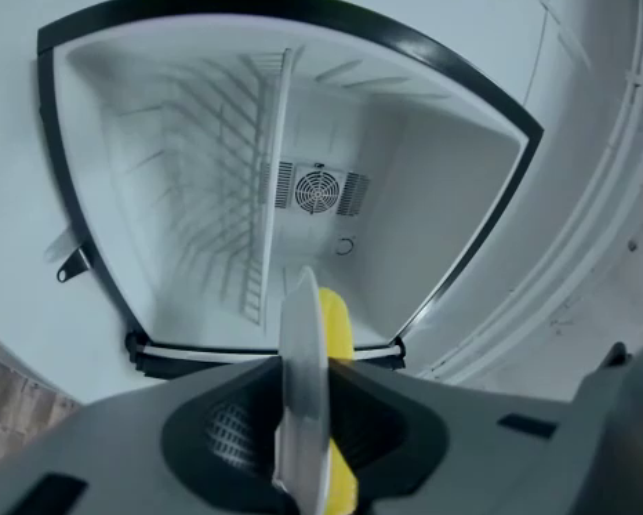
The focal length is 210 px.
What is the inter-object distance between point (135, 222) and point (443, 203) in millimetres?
403

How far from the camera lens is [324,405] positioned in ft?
0.279

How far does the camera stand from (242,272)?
1.328 ft

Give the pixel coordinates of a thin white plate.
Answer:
(300, 387)

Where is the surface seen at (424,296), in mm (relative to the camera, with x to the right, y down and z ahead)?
(155, 58, 295)

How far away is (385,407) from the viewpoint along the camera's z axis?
6.0cm

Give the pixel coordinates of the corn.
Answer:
(335, 326)

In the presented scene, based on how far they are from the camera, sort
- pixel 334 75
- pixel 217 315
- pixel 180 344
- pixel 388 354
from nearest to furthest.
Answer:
1. pixel 334 75
2. pixel 180 344
3. pixel 217 315
4. pixel 388 354

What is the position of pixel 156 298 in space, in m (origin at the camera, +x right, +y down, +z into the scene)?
(-0.252, 0.064, 0.261)

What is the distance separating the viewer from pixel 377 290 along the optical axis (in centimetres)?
40.7

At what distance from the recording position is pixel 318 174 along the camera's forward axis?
0.345 m

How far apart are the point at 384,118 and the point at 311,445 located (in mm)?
411

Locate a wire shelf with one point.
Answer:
(238,178)

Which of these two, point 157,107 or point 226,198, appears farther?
point 226,198

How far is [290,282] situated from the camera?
1.385 feet

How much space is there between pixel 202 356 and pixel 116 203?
248 millimetres

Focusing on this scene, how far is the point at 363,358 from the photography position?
0.353 m

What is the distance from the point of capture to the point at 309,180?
0.349 m

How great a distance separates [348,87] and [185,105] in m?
0.239

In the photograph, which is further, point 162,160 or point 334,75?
point 162,160
